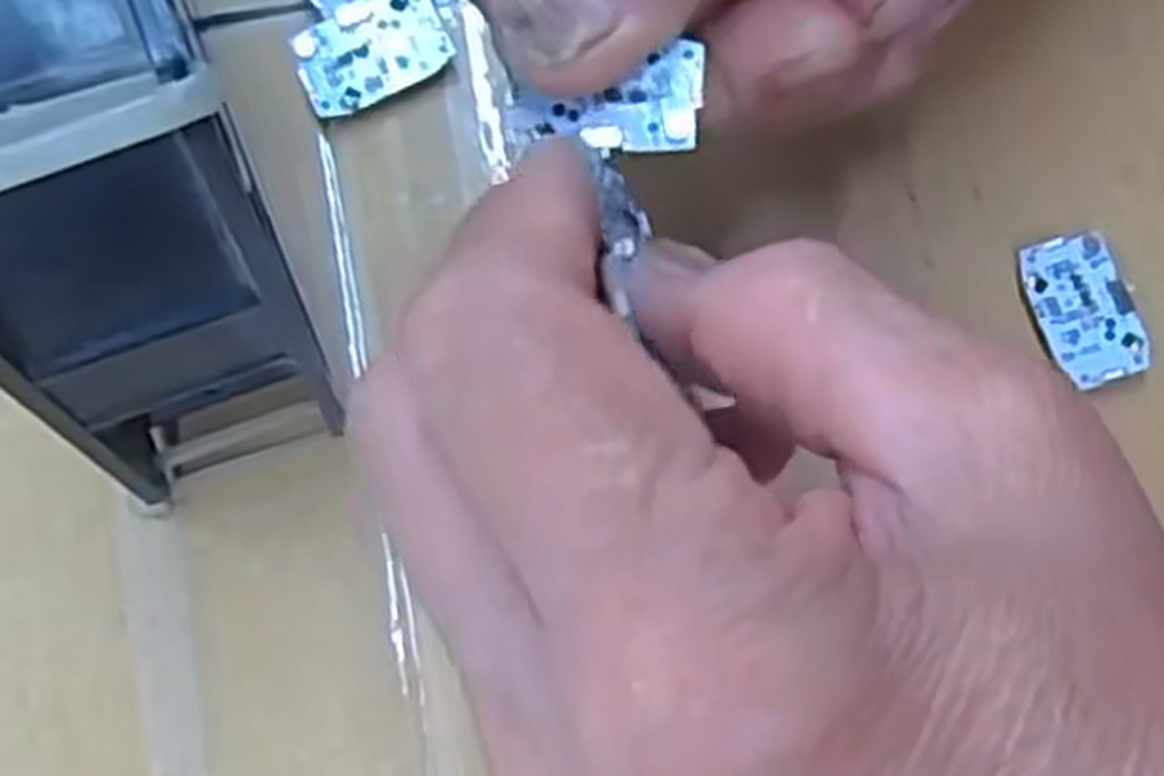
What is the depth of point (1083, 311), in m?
0.235
